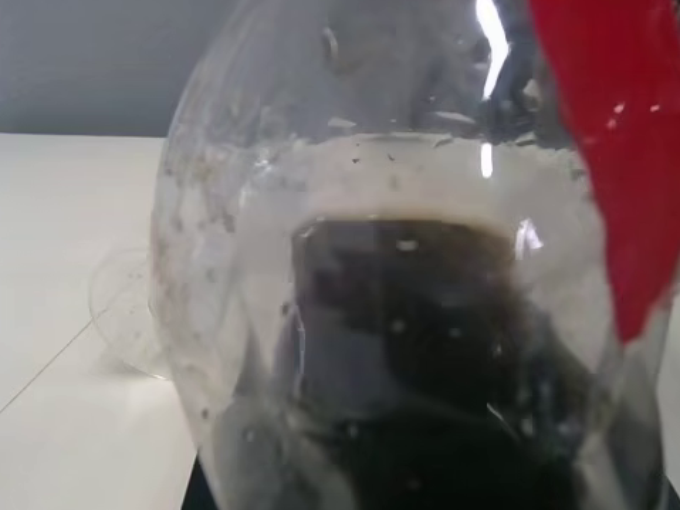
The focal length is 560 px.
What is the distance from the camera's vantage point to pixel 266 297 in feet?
0.534

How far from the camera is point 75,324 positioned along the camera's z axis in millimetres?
317

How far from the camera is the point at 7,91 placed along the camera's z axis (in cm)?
72.5

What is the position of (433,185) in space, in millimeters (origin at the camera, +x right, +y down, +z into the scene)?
(38, -28, 222)

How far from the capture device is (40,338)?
0.308 metres

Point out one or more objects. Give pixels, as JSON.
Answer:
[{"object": "dark drink", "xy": [435, 402]}]

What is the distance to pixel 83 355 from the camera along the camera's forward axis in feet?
0.959

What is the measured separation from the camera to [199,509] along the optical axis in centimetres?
6.7

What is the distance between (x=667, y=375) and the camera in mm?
252

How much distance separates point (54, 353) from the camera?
296 millimetres
